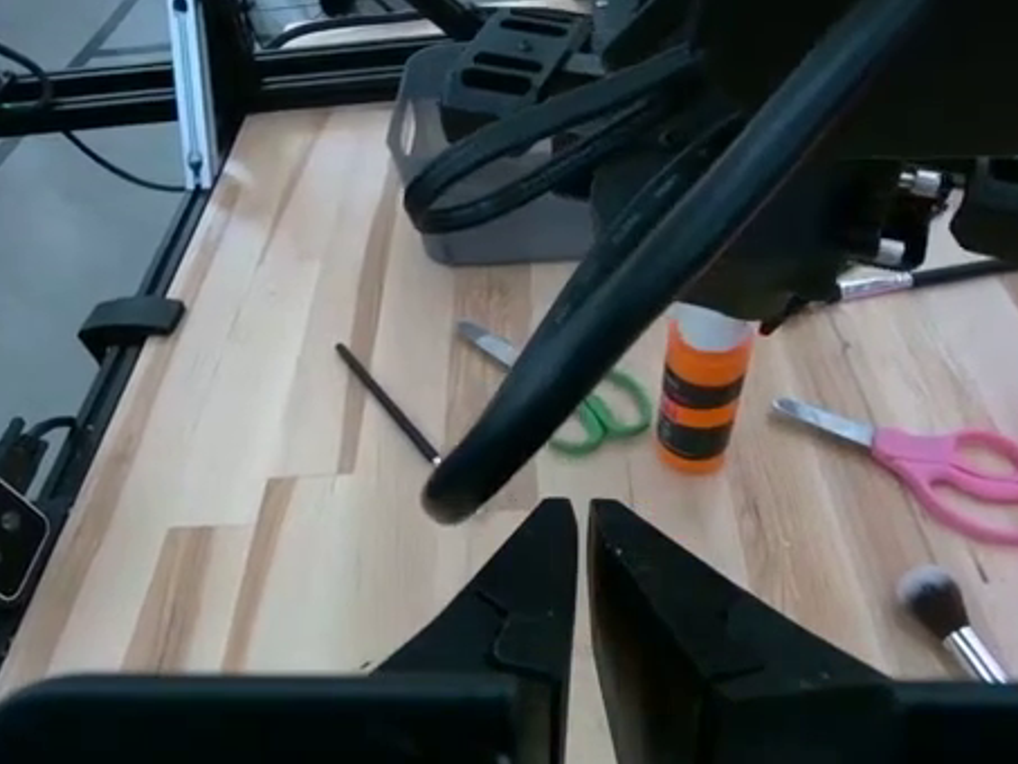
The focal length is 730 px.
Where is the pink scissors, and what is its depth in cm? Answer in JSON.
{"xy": [929, 464], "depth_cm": 32.7}
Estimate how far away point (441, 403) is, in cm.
38.5
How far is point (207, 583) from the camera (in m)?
0.326
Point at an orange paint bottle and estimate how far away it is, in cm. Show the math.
Location: (709, 335)
Edge pixels: (663, 384), (740, 397)
Size in pixels = sqrt((740 - 663)**2 + (397 - 384)**2) = 78 px
Actual size ~ 3.2 cm
Distance from the camera = focal length * actual size / size in pixels = 730 * 3.2 / 78 = 29.9 cm
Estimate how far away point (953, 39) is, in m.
0.092
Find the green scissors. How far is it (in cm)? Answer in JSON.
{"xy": [598, 421], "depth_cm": 36.5}
